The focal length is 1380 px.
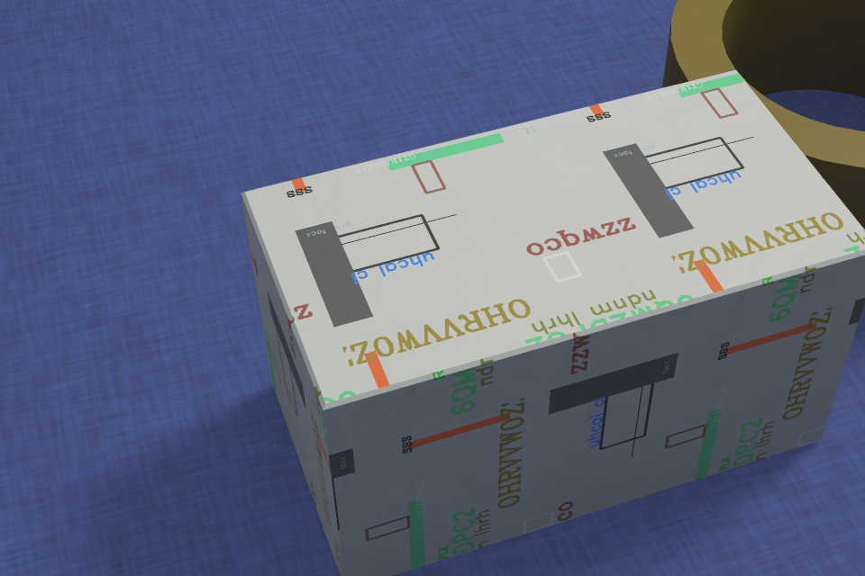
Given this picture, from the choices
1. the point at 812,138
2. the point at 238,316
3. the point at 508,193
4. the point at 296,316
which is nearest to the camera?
the point at 296,316

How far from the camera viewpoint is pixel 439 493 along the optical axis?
11.98 inches

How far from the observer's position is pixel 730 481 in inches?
13.36

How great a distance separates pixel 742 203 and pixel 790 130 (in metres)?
0.06

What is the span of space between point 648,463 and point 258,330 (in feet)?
0.37

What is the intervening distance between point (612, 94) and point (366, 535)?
0.19 meters

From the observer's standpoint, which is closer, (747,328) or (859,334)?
(747,328)

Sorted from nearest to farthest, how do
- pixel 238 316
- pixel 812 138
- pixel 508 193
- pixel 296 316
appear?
pixel 296 316
pixel 508 193
pixel 812 138
pixel 238 316

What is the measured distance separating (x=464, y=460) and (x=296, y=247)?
0.06m

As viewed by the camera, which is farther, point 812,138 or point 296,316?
point 812,138

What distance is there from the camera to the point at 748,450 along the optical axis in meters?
0.34

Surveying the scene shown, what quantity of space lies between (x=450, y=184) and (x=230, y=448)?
0.302 feet

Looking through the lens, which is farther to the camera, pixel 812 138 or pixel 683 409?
pixel 812 138

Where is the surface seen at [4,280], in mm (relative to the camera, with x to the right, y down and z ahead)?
(-120, -2, 389)

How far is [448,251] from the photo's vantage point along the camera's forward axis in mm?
297

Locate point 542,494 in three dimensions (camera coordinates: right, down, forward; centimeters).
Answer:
(2.5, 4.8, 31.9)

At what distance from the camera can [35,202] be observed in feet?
1.35

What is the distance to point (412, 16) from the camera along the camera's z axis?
46.9 centimetres

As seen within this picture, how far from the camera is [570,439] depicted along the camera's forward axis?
30.7 centimetres

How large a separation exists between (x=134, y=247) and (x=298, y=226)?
0.11 m

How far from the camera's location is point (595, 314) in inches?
11.18

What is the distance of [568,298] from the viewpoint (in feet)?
0.94

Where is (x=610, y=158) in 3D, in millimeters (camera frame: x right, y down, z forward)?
(41, -29, 316)
